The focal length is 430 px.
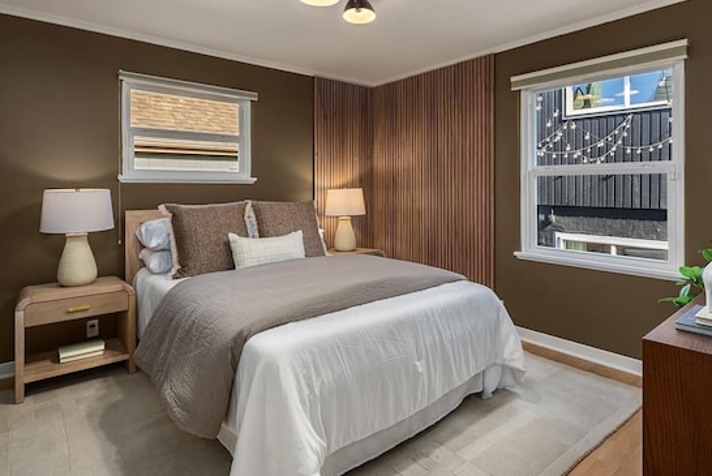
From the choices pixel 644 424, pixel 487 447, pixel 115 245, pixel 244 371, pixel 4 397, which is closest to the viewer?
pixel 644 424

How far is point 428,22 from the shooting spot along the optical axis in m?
3.06

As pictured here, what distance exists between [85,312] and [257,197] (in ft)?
5.65

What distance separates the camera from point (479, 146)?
150 inches

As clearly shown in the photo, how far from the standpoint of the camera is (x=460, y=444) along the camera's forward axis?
2.11m

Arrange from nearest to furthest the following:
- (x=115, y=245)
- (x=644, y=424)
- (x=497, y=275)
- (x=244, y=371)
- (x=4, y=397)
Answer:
(x=644, y=424)
(x=244, y=371)
(x=4, y=397)
(x=115, y=245)
(x=497, y=275)

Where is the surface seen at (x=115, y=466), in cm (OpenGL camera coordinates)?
(-109, -103, -192)

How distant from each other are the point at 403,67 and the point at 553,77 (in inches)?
56.3

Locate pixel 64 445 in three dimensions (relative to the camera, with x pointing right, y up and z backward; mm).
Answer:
(-1425, -1013, -2075)

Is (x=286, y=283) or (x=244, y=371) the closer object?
(x=244, y=371)

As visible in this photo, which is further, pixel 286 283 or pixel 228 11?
pixel 228 11

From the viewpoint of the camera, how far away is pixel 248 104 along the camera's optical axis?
3871 millimetres

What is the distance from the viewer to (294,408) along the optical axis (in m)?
1.53

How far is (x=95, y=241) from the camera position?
313 centimetres

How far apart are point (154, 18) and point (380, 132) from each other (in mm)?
2459

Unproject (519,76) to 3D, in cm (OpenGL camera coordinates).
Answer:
(130, 129, -348)

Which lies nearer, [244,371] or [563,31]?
[244,371]

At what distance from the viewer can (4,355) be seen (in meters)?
2.84

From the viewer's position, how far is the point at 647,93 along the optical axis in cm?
298

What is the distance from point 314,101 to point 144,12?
177 centimetres

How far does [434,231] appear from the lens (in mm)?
4231

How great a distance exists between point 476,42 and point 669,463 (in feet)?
10.4

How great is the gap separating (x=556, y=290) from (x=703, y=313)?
7.07 feet
